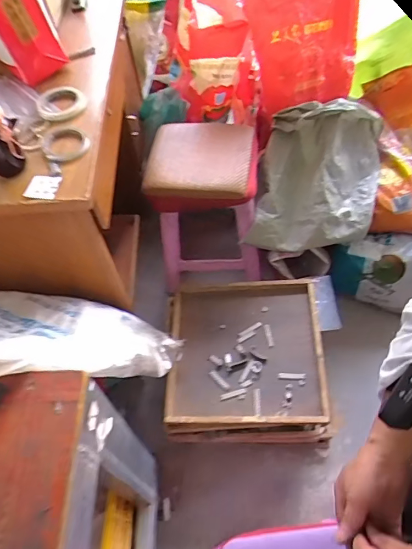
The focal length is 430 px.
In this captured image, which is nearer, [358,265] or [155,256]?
[358,265]

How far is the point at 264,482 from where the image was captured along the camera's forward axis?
1167mm

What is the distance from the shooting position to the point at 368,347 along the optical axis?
53.03 inches

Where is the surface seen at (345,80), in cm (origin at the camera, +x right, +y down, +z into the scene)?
(47.4, -66.1, 146.9)

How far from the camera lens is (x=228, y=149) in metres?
1.26

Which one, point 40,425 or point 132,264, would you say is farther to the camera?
point 132,264

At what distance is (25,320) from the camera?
95.3 cm

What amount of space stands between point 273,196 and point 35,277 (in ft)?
2.37

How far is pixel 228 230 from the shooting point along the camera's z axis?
1.68 meters

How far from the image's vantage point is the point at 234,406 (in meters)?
1.09

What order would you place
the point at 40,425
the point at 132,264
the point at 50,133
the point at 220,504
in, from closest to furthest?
the point at 40,425, the point at 50,133, the point at 220,504, the point at 132,264

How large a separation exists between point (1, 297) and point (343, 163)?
40.17 inches

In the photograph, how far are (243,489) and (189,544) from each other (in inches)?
7.46

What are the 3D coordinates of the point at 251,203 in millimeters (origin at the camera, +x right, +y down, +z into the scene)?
(135, -211, 1281)

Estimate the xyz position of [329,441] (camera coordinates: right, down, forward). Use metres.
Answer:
(0.346, 0.468, 1.212)

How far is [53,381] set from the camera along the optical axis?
586 mm

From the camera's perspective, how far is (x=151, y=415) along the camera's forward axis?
122.7cm

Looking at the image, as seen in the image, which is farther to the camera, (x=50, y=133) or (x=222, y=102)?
(x=222, y=102)

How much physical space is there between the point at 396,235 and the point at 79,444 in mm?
1171

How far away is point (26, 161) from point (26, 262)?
0.879 feet

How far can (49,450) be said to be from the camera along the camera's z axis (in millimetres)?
542

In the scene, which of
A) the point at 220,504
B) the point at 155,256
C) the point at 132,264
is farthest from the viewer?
the point at 155,256

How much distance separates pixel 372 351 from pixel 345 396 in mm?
170
